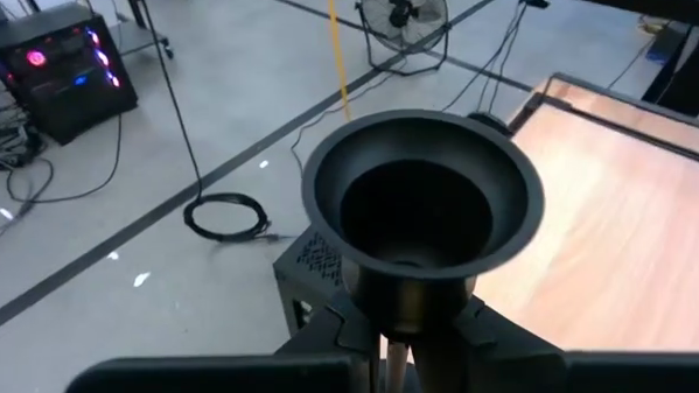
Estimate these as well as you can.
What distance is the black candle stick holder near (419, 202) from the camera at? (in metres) 0.093 m.
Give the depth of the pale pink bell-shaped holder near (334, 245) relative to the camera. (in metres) Not in view.
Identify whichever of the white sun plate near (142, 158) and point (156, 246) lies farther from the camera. No white sun plate in view.
